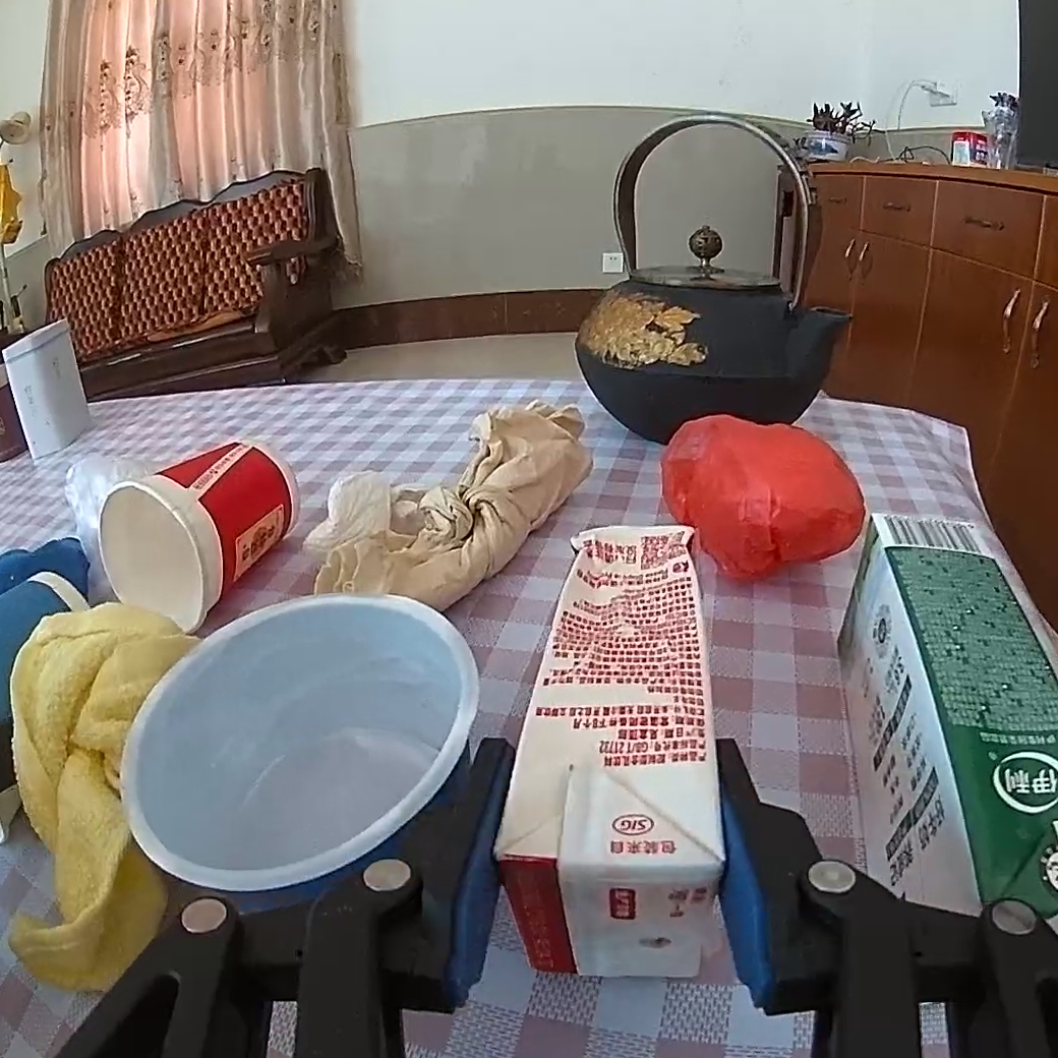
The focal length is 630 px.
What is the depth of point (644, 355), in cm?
29.4
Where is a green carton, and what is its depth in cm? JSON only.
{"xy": [975, 708], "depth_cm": 11.0}
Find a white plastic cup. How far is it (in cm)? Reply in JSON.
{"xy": [303, 739], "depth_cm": 15.8}
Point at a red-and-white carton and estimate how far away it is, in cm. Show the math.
Location: (619, 688)
Opposite edges: (516, 751), (716, 751)
Size in pixels = 716 - 516 = 200 px
Physical size ≈ 3.6 cm
Distance = focal length * physical size / size in pixels = 630 * 3.6 / 200 = 11.3 cm
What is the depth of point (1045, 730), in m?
0.10
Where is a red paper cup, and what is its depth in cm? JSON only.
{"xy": [212, 525], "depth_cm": 20.0}
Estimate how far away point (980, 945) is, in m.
0.06
